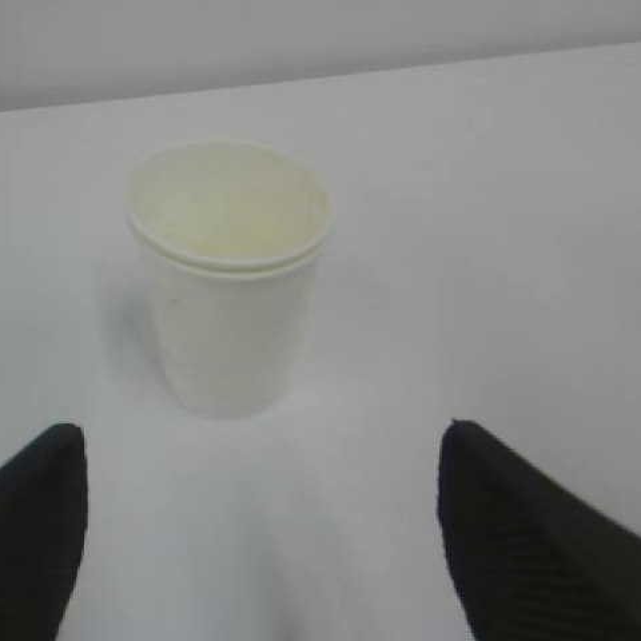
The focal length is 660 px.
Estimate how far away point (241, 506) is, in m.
0.223
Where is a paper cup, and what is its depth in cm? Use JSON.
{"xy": [229, 286], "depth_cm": 19.2}
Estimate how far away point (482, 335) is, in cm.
28.9
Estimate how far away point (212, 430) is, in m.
0.246
